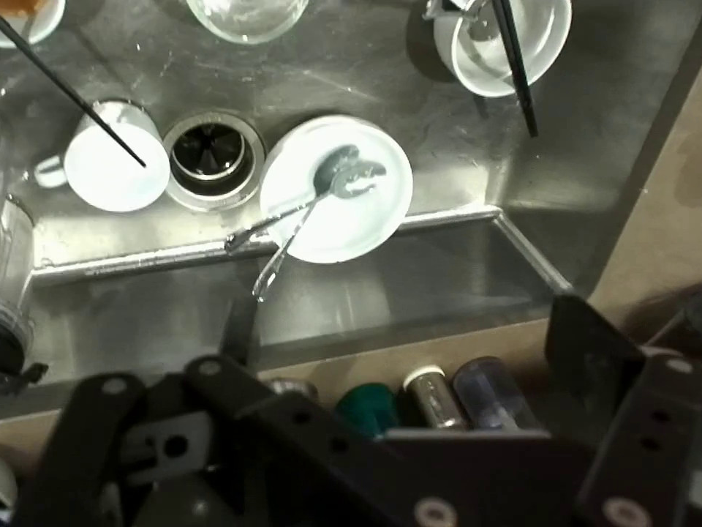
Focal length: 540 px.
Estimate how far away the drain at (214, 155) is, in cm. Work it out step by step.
Real span: about 11.6 cm
Edges: (211, 112), (218, 210)
Apparent span = sqrt((218 - 211)^2 + (210 - 112)^2) = 98 px
Distance from the camera = focal length * real span / apparent span = 540 * 11.6 / 98 = 63.9 cm
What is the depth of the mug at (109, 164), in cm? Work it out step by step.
Real span: about 9.6 cm
Edges: (75, 132), (151, 202)
Apparent span = sqrt((151 - 75)^2 + (202 - 132)^2) = 103 px
Distance from the camera = focal length * real span / apparent span = 540 * 9.6 / 103 = 50.3 cm
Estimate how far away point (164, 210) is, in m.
0.640
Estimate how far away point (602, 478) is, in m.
0.075
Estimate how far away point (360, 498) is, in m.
0.071
